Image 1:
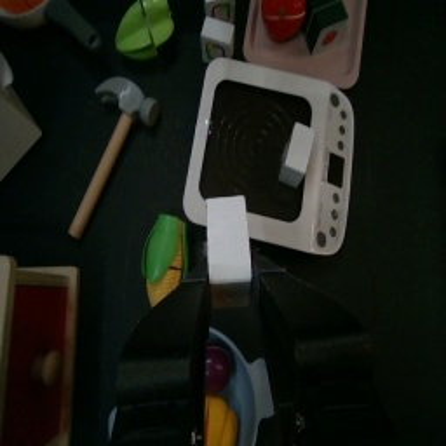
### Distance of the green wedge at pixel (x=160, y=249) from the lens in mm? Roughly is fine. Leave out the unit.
276

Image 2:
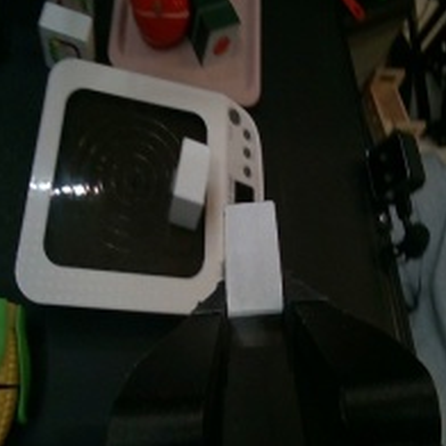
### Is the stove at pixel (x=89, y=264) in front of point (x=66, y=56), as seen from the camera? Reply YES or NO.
YES

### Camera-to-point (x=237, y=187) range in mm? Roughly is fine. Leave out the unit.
294

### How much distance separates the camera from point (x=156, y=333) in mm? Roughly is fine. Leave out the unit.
273

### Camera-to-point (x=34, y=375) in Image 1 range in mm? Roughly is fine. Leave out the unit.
248

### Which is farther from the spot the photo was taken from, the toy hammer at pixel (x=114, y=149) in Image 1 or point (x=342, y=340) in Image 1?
toy hammer at pixel (x=114, y=149) in Image 1

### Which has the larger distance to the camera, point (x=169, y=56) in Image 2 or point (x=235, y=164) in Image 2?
point (x=169, y=56) in Image 2

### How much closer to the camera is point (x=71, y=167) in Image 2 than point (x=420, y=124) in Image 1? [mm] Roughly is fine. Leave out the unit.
59

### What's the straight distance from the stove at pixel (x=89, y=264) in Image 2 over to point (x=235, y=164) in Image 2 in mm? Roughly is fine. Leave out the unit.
127

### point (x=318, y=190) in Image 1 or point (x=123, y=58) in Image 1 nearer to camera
point (x=318, y=190) in Image 1

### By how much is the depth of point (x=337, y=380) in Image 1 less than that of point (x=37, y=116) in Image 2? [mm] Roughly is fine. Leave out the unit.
229

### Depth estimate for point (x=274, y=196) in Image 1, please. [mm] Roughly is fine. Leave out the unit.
287

